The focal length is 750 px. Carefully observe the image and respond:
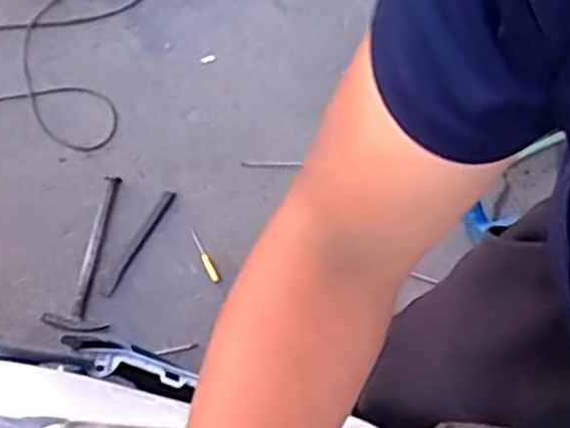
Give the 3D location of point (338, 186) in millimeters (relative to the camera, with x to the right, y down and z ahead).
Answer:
(26, -13, 365)

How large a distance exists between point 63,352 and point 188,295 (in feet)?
2.097

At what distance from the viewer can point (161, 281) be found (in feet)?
4.738

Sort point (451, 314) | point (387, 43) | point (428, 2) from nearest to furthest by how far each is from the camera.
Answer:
1. point (428, 2)
2. point (387, 43)
3. point (451, 314)

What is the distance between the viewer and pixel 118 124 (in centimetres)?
158.9

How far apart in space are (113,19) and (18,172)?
0.406m

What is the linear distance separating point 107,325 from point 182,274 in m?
0.169

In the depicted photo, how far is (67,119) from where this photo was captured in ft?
5.263

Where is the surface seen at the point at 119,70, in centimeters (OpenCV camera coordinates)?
(-35.8, -31.2, 163.3)

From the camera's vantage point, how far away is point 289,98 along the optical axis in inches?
62.69

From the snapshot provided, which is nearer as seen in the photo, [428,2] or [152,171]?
[428,2]

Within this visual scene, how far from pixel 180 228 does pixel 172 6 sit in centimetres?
52.6

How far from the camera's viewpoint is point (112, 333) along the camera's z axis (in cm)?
139.6

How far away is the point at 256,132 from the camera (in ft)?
5.145

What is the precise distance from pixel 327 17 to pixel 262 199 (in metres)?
0.461

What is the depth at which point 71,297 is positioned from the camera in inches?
56.01

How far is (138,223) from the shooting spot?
1.489 meters

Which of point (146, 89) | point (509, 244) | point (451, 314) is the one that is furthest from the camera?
point (146, 89)

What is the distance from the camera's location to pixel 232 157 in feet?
5.070

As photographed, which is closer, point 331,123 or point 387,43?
point 387,43

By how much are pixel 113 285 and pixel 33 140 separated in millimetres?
389

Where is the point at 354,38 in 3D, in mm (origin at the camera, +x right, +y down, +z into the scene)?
(152, -384, 1650)

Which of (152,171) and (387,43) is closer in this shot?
(387,43)
